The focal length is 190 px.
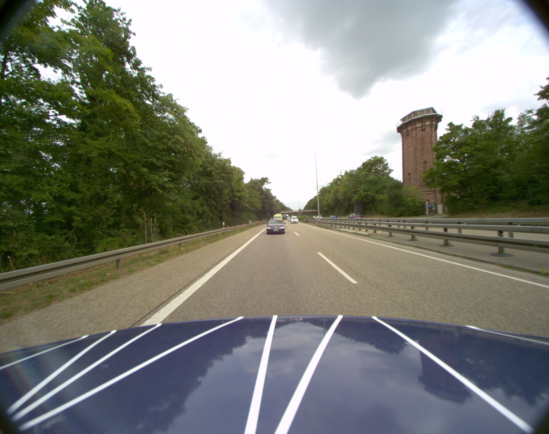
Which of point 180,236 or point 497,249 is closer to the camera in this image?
point 497,249

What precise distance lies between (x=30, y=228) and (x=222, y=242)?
8823 millimetres

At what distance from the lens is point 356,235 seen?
15.6 m

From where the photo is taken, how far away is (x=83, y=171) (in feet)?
26.0

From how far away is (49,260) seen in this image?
22.5 feet

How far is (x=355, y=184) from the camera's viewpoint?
185 feet

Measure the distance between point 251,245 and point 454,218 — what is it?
2844 cm

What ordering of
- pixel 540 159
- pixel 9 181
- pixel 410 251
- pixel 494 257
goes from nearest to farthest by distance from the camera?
pixel 9 181 < pixel 494 257 < pixel 410 251 < pixel 540 159

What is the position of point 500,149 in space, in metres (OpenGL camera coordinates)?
(26.20, 8.07, -22.47)

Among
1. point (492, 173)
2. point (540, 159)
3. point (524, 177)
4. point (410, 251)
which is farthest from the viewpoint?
point (492, 173)

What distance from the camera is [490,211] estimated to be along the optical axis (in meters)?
22.2

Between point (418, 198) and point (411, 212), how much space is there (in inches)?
214

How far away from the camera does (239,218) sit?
3691 centimetres

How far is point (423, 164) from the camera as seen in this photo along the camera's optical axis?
4341 centimetres

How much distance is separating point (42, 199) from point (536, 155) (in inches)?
1195

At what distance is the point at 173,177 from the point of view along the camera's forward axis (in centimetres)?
1228

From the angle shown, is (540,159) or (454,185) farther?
(454,185)

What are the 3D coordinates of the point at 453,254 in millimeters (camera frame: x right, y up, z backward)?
(6794, -1344, -7371)

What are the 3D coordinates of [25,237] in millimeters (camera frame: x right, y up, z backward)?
(-8527, -604, -6567)

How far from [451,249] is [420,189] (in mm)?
41016

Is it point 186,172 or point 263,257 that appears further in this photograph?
point 186,172

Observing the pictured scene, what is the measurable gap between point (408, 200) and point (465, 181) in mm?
12323

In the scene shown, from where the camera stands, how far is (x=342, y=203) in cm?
7699
